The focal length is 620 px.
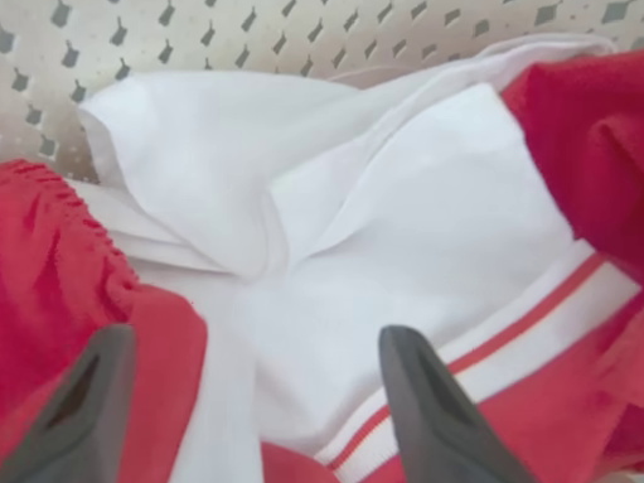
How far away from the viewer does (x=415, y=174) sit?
0.449 feet

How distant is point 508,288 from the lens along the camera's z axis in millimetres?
138

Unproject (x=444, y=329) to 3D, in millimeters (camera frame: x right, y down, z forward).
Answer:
(27, 19, 140)

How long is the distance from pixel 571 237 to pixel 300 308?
0.06 meters

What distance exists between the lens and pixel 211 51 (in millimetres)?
160

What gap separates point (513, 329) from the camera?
13.4cm

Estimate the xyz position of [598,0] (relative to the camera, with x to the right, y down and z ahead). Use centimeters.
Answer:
(6.9, -6.0, 16.1)

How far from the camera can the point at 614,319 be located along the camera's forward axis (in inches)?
5.28

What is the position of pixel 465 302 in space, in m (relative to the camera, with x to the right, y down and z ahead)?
(0.031, 0.013, 0.139)

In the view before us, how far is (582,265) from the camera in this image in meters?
0.14

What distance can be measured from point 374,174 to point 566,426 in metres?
0.07

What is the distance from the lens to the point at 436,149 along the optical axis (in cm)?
13.7

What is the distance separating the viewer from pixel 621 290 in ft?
0.44

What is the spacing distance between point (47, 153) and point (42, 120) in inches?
0.54

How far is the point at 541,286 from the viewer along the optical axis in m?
0.14
